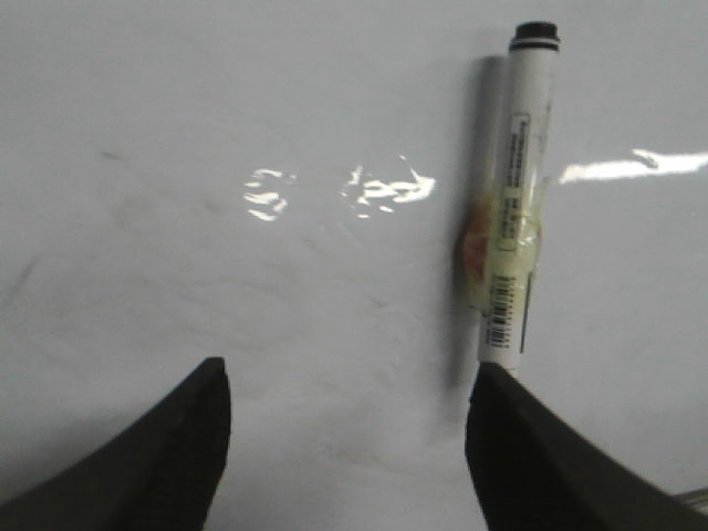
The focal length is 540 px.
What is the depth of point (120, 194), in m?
0.166
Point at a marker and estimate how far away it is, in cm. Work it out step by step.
Location: (517, 187)
Opposite edges: (491, 194), (541, 199)
Span in the image = sqrt((541 - 491)^2 + (199 - 194)^2) = 50 px
Physical span: about 1.6 cm
Distance = focal length * physical span / span in the image = 540 * 1.6 / 50 = 17.3 cm
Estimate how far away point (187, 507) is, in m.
0.077
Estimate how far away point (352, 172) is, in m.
0.183
